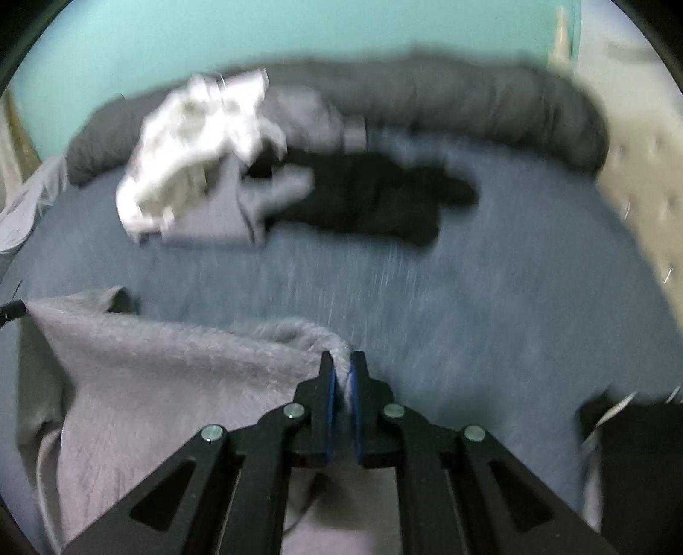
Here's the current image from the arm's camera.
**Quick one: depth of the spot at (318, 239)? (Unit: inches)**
~13.0 in

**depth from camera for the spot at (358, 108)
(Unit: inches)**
~18.1 in

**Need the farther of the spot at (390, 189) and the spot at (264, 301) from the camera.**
The spot at (390, 189)

